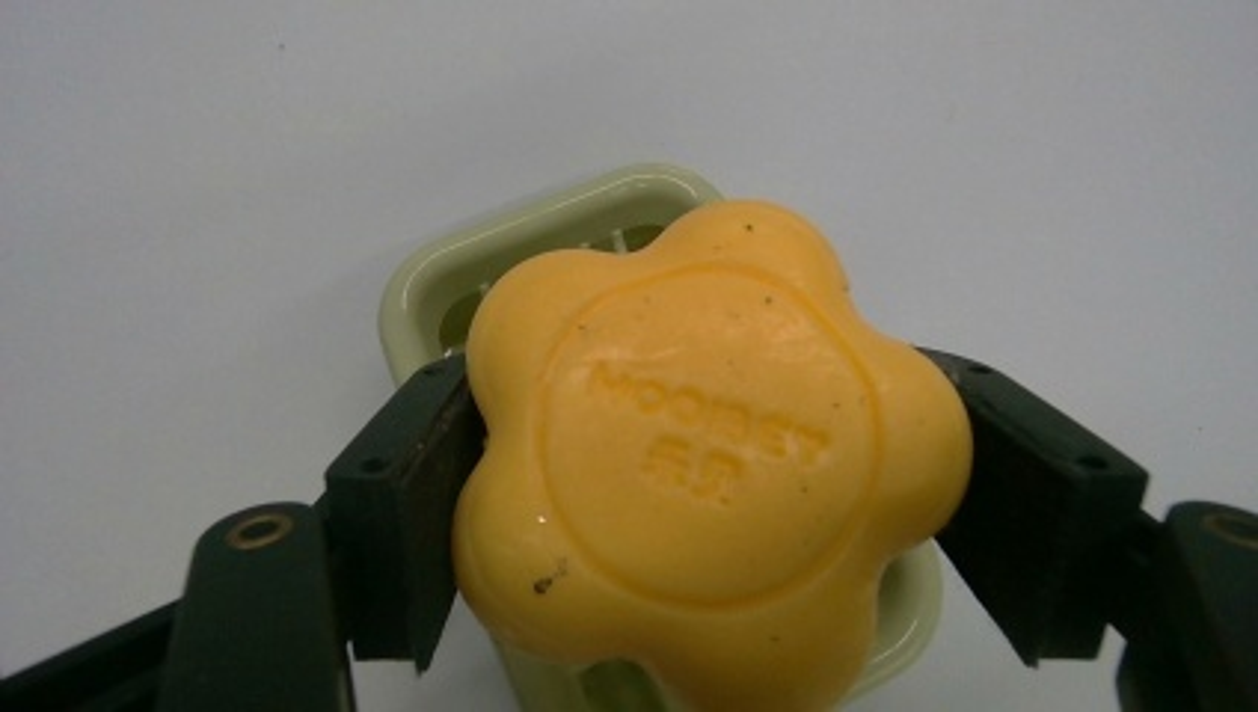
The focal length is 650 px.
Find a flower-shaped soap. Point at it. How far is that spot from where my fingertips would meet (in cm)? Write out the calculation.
Where the fingertips would meet: at (684, 399), depth ≈ 11.4 cm
Flower-shaped soap: at (728, 449), depth ≈ 6.1 cm
Ahead = object depth − fingertip depth = 6.1 − 11.4 = -5.3 cm
Right of the fingertips ≈ 0.0 cm
Down from the fingertips ≈ 0.1 cm
Distance = √(ahead² + right² + down²) = √((-5.3)² + 0.0² + 0.1²) = 5.3 cm
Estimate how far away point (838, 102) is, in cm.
20.4
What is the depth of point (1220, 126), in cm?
20.6
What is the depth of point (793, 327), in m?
0.064
